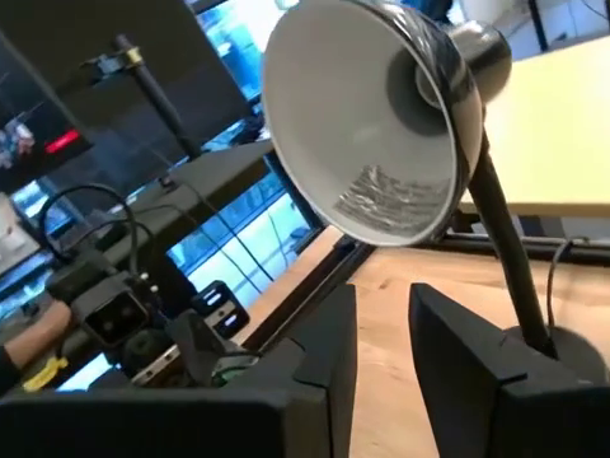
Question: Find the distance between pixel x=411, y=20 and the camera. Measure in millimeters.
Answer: Around 166mm.

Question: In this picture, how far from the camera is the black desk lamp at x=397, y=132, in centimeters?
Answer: Around 24.0cm.

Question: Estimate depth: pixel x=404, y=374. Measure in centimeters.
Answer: Around 46.5cm.

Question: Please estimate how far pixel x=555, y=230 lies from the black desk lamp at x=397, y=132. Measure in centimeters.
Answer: Around 51.7cm.

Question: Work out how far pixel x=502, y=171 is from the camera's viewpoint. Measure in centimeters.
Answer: Around 74.8cm.

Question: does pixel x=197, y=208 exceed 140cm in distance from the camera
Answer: No.

